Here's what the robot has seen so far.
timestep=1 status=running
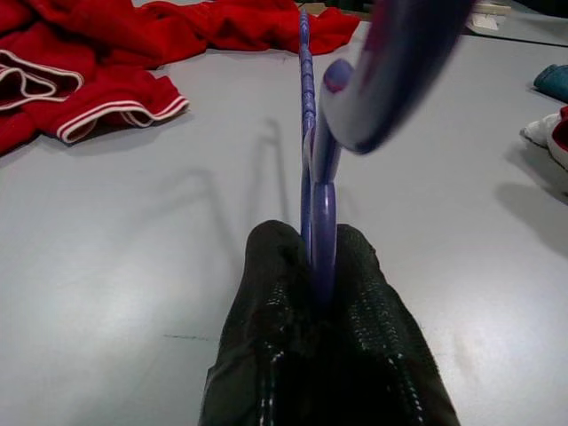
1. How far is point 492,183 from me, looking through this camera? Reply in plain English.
About 11.8 inches from the camera.
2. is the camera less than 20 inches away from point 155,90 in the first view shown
yes
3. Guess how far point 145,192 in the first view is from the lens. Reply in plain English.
Estimated at 9.3 inches.
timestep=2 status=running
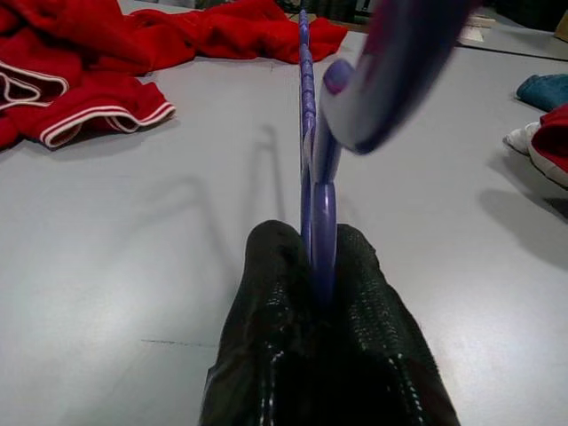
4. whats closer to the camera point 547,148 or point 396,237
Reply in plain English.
Point 396,237 is closer to the camera.
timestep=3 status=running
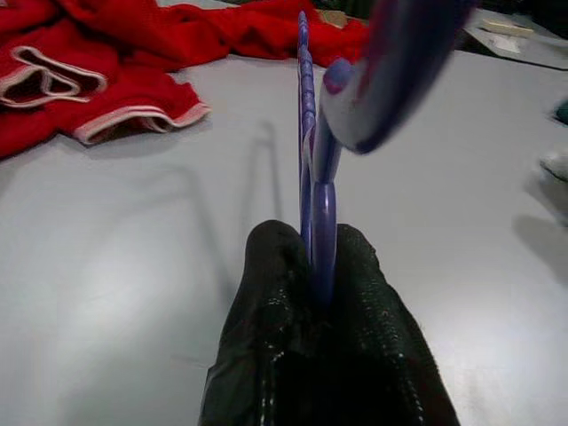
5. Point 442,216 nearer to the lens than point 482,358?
no
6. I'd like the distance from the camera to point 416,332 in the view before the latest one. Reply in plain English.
2.4 inches from the camera.
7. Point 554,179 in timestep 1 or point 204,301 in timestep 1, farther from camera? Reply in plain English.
That's point 554,179 in timestep 1.
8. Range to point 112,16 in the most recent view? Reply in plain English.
Around 12.6 inches.
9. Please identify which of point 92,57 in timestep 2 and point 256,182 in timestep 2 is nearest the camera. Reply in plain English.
Point 256,182 in timestep 2 sits closer.
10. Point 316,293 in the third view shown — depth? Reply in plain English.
Estimated at 2.7 inches.
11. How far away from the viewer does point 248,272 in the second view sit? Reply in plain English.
Close to 2.9 inches.
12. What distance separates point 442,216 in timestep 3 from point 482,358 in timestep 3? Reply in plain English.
Around 4.5 inches.
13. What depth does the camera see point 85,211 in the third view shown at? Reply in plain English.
About 8.5 inches.
